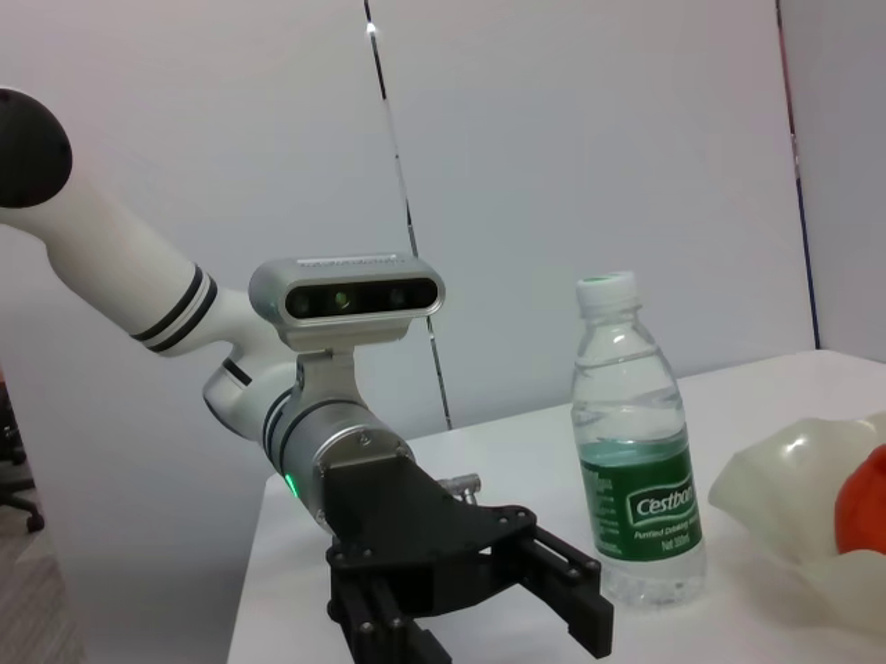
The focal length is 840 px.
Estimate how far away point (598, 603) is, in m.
0.304
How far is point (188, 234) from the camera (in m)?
0.813
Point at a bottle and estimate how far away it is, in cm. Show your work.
Location: (634, 457)
Edge pixels: (604, 275), (659, 607)
Apparent size = sqrt((659 - 604)^2 + (607 - 275)^2) = 337 px
Physical size: about 17.8 cm
Depth = focal length * physical size / apparent size = 840 * 17.8 / 337 = 44.4 cm
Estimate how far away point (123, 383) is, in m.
0.820
